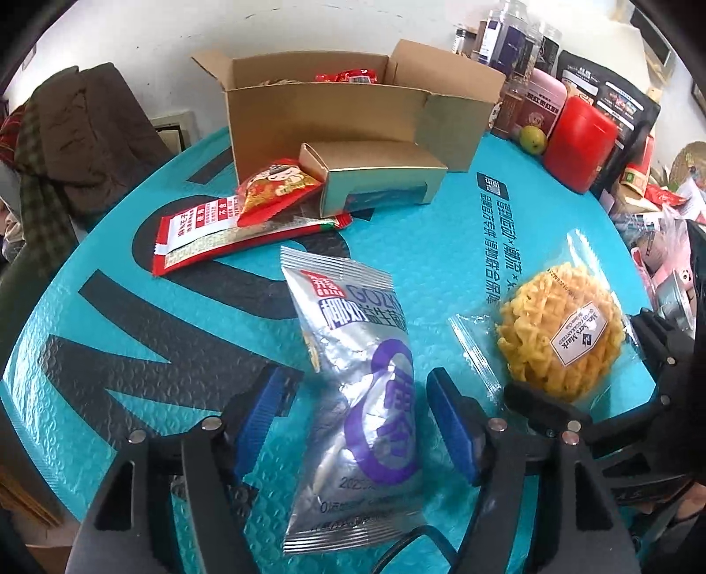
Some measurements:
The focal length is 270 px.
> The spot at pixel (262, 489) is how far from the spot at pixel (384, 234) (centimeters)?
Looks like 16.8 centimeters.
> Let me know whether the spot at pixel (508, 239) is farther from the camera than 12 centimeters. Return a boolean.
True
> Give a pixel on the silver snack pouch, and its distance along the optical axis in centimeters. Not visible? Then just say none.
(366, 389), 8.7 centimeters
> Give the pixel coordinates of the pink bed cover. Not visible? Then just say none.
none
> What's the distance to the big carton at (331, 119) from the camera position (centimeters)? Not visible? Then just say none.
Approximately 16.0 centimeters.
